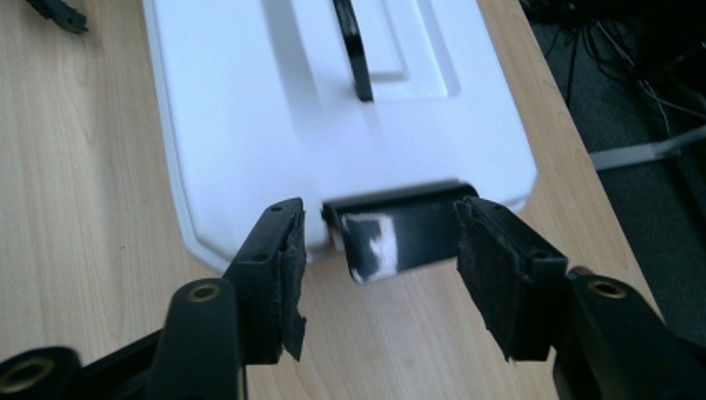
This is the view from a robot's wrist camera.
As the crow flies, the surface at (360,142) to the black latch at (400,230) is 2.3 inches.
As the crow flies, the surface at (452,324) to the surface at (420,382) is 2.2 inches.
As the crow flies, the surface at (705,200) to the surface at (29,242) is 75.3 inches.
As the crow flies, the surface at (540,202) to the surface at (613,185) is 44.0 inches.
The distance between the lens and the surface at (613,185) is 48.8 inches.
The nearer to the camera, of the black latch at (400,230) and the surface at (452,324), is the black latch at (400,230).
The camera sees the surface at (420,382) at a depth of 11.4 inches.
